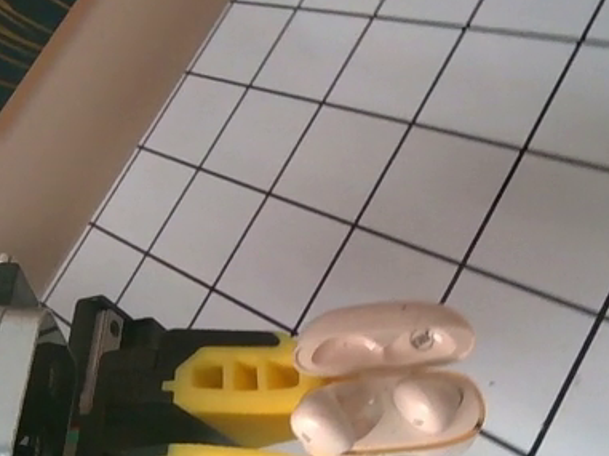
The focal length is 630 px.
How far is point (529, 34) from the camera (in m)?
0.507
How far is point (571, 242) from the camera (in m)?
0.425
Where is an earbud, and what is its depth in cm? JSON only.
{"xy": [427, 402], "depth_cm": 17.4}
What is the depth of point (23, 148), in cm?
67.9
